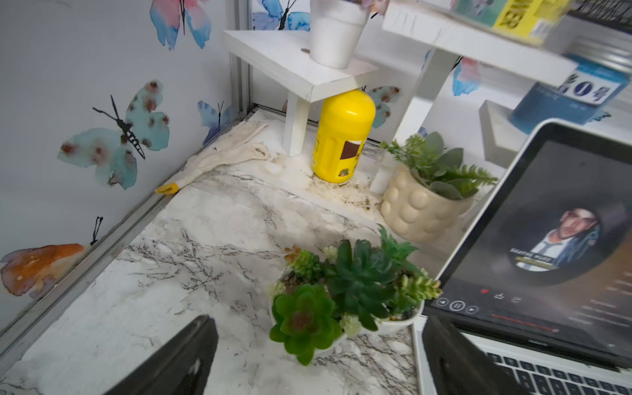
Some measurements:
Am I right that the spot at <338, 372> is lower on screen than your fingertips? yes
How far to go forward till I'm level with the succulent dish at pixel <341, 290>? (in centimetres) 7.6 centimetres
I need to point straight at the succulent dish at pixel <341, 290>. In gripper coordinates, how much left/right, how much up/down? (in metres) 0.019 metres right and 0.062 metres down
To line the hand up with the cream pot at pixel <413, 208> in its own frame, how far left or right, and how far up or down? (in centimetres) 11.8 centimetres right and 4.3 centimetres down
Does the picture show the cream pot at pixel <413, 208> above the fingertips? yes
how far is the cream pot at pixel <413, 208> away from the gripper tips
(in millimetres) 219 millimetres
